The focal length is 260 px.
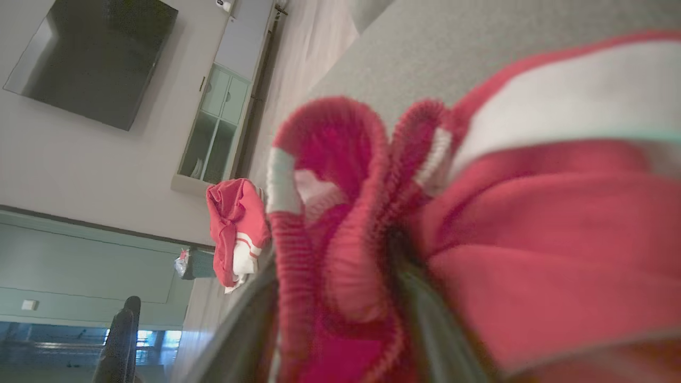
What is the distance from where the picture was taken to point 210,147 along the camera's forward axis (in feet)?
6.93

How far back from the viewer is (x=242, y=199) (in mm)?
366

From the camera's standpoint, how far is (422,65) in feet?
0.54

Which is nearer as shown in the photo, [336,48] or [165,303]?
[336,48]

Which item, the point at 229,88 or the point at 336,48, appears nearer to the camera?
the point at 336,48

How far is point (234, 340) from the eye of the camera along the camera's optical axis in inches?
2.54

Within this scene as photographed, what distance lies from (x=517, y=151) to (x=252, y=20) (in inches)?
118.86

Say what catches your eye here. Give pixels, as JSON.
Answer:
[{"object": "close red garment", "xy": [532, 239]}]

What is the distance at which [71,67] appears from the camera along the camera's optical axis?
1.75 meters

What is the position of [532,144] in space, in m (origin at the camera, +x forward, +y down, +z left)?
(0.082, -0.022, -0.061)

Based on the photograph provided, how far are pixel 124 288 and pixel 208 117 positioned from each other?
151.1 cm

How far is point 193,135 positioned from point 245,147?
22.51 inches

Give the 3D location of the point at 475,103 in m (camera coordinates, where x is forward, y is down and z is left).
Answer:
(0.104, -0.044, -0.054)

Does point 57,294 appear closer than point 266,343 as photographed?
No

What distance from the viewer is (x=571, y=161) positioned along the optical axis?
0.247ft

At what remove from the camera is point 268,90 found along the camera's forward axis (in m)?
2.36

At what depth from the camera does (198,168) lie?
2047 millimetres

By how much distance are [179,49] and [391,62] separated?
2.90 metres
